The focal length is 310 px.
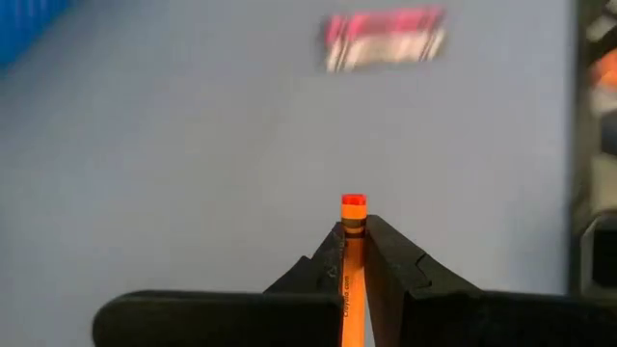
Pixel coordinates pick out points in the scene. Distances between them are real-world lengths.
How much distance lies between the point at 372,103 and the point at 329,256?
126 mm

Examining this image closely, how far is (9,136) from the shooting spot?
0.127m

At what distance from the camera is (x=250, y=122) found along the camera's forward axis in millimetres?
156

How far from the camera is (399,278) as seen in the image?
0.208 feet

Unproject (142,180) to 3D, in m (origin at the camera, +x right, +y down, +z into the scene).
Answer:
(-0.074, 0.002, 0.136)

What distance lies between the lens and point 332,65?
0.178 m

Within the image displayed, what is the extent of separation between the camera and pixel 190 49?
0.159 metres

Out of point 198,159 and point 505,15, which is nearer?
point 198,159

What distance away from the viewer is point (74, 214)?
126mm

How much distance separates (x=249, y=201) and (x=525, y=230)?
16.3 cm

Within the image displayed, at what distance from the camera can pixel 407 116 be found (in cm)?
18.3

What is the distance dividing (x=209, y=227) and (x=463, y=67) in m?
0.187

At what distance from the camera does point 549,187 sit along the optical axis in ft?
0.653

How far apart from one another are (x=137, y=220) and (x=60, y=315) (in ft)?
0.140

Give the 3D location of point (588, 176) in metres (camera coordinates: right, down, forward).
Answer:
(0.184, 0.000, 0.205)

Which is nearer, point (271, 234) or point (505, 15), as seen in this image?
point (271, 234)

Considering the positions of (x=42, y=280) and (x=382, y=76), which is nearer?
(x=42, y=280)
